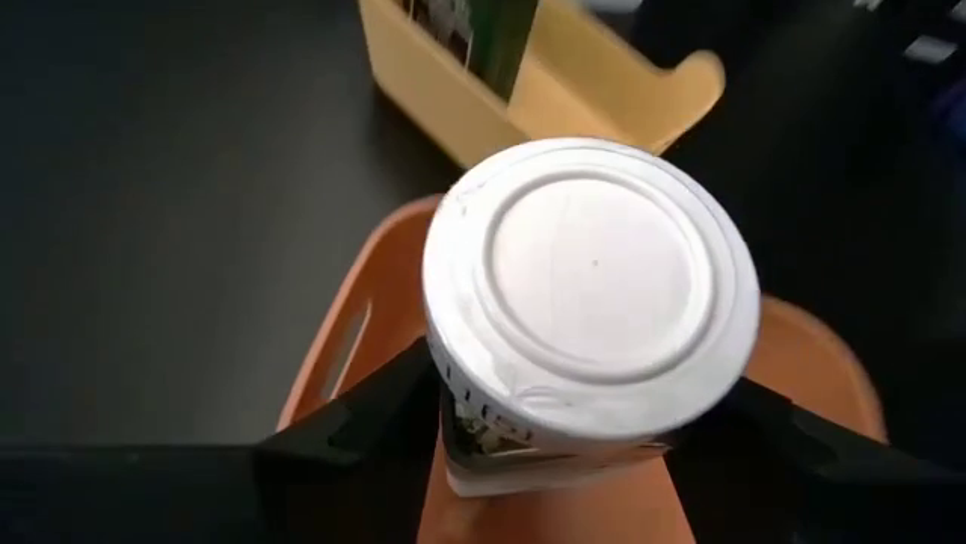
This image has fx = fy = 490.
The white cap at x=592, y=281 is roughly 0.047 metres across.
